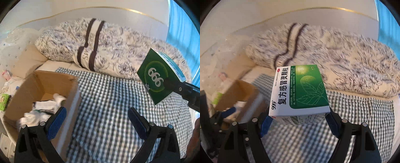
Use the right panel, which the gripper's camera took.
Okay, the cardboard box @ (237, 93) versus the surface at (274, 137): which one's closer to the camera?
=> The surface at (274, 137).
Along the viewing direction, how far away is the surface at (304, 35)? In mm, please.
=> 597 millimeters.
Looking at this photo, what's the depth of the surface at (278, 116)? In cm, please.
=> 8.6 centimeters.
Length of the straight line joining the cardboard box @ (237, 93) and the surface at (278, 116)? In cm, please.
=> 47.9 centimeters.
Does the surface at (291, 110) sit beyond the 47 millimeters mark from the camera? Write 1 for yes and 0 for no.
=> 1
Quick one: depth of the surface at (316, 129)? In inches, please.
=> 10.9 inches.
